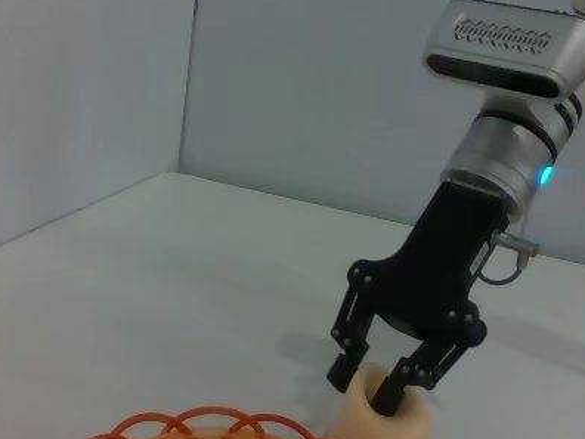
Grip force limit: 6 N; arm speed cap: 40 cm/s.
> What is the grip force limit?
The grip force limit is 6 N.
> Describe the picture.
A silver and black robot arm with a two-fingered gripper reaches down to a pale round object on a white surface, with orange-red loops at the bottom edge and plain light walls behind.
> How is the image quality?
Soft and slightly blurry, with dim, even lighting.
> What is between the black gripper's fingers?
The rim of a pale, cream-coloured round object is between the black gripper's fingers.
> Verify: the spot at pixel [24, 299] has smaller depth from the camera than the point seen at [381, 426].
No
